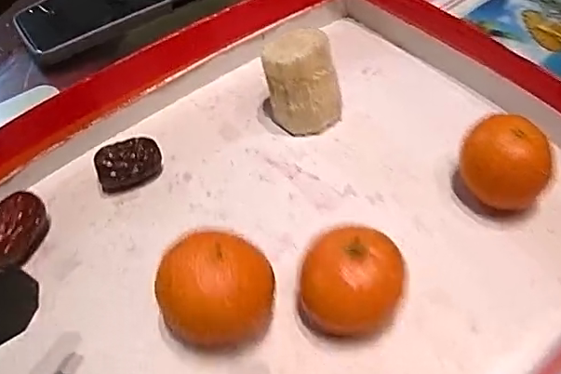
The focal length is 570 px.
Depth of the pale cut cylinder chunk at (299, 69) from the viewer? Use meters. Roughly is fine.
Approximately 0.21 meters.
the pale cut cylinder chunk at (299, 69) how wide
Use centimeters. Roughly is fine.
Approximately 3 centimeters.
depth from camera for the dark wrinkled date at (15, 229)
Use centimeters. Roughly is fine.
Approximately 20 centimeters.
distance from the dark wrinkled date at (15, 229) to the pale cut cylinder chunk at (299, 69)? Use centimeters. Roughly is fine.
Approximately 13 centimeters.
